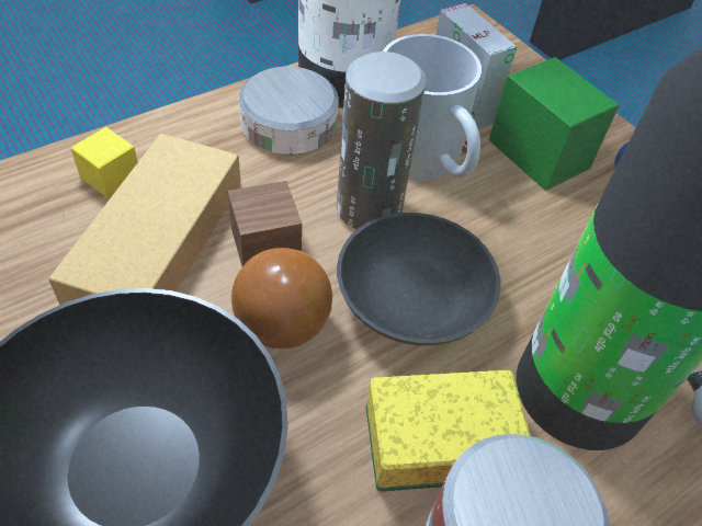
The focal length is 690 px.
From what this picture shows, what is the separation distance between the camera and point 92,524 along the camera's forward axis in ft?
1.27

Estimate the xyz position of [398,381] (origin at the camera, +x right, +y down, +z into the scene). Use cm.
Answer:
(2.9, 7.2, 42.1)

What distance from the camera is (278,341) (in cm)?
43.8

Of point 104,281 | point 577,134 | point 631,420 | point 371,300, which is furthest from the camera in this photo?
point 577,134

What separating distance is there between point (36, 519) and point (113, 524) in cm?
4.0

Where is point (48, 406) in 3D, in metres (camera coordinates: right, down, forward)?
(-0.182, 0.086, 0.418)

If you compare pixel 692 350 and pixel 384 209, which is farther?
pixel 384 209

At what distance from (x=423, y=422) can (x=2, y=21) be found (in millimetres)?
1922

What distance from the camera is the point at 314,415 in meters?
0.44

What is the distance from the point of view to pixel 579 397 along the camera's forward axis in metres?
0.40

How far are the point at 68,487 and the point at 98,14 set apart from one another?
1.81 m

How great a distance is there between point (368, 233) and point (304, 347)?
9.9cm

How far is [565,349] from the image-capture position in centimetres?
39.2

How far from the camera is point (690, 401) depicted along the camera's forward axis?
1.535 ft

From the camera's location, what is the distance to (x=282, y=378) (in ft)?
1.50

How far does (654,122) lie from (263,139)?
0.35 meters

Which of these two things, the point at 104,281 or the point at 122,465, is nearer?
the point at 122,465

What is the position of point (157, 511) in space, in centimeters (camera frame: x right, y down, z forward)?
(-11.0, 14.2, 39.5)

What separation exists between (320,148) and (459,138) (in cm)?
12.0

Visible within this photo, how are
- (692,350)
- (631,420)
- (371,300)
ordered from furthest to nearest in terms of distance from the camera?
1. (371,300)
2. (631,420)
3. (692,350)

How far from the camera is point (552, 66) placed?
0.58 meters

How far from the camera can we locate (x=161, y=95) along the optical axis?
1.73 m

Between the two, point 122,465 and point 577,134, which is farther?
point 577,134
